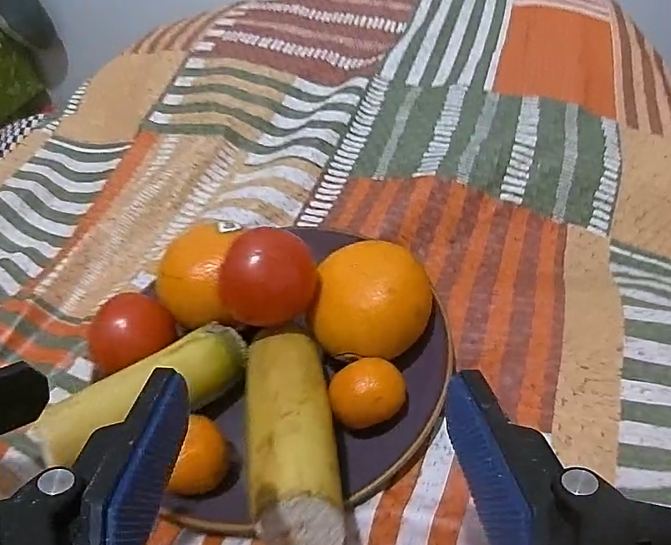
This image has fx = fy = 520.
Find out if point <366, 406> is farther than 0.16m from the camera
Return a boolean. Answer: True
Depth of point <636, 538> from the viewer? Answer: ~0.065m.
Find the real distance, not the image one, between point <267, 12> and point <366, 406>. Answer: ~0.463m.
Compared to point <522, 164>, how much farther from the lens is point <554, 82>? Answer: ~0.059m.
